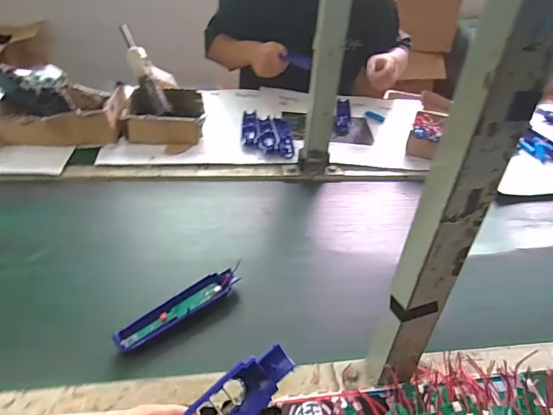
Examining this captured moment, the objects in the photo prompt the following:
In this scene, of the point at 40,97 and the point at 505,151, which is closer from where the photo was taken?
the point at 505,151

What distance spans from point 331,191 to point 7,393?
1.918 ft

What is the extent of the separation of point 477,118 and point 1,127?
0.86 meters

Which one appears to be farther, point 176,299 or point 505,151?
point 176,299

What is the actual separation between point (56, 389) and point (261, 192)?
426 millimetres

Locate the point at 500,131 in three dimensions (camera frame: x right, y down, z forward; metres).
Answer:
(0.159, -0.054, 0.298)

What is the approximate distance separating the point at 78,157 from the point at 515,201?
87.2cm

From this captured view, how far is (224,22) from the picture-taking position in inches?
48.24

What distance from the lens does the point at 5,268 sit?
0.61m

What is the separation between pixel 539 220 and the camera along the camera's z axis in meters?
0.82

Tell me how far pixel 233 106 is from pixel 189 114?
152 mm

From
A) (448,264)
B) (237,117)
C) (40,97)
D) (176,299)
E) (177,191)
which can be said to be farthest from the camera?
(237,117)

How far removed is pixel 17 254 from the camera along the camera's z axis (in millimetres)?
636

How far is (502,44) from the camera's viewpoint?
0.27m

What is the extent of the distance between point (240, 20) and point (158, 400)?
3.367ft

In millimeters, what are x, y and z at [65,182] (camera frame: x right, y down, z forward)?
(-372, -44, 780)

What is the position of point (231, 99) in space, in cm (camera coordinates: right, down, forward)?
(-11.3, -27.3, 109.9)

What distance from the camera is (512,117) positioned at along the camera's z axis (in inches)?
11.54

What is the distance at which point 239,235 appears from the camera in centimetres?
68.3

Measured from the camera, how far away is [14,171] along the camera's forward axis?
791 millimetres

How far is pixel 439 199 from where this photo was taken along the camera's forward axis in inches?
13.52

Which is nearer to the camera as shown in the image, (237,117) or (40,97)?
(40,97)

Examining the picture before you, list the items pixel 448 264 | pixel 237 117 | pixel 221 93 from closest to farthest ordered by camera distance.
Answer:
1. pixel 448 264
2. pixel 237 117
3. pixel 221 93
